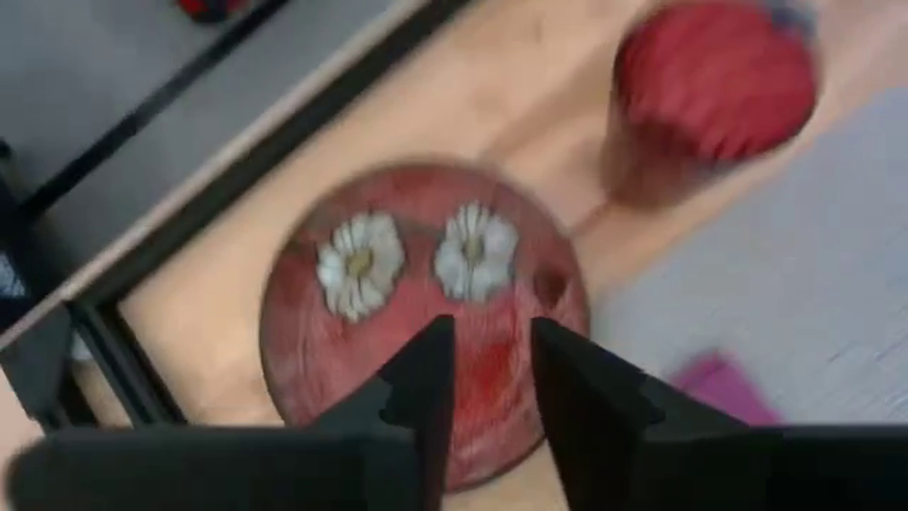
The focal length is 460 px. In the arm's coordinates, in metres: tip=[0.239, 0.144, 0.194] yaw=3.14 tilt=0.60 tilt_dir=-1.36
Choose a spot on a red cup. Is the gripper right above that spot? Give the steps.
Red cup: pixel (710, 85)
Spot straight below the gripper: (518, 358)
Offset right in the picture ≈ 0.094 m
Offset up in the picture ≈ 0.119 m
Picture right, in the arm's axes = (cos(yaw), sin(yaw)) = (cos(3.14), sin(3.14)) = (-1.000, 0.002)
Picture up, in the arm's axes = (-sin(yaw), cos(yaw)) = (-0.002, -1.000)
Move = offset right × picture right + offset up × picture up = 0.094 × (-1.000, 0.002) + 0.119 × (-0.002, -1.000) = (-0.094, -0.119) m
Target = tip + move = (0.239, 0.144) + (-0.094, -0.119) = (0.145, 0.025) m
Length of the move = √((-0.094)² + (-0.119)²) = 0.152 m
Lined up (within 0.02 m)? 0.152 ≥ 0.02, so no
